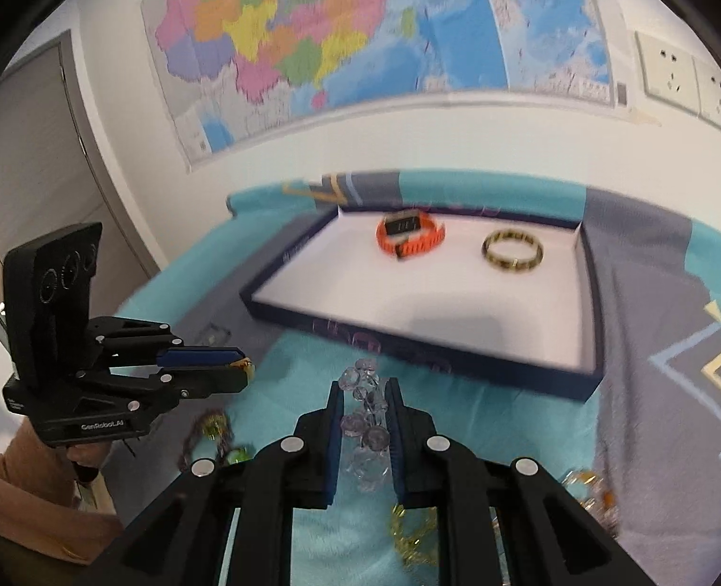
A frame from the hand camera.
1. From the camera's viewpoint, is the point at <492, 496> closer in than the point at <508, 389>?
yes
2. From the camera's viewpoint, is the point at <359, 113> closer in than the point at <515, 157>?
no
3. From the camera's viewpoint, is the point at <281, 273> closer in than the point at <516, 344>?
no
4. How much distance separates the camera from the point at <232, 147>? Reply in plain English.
Around 21.1 inches.
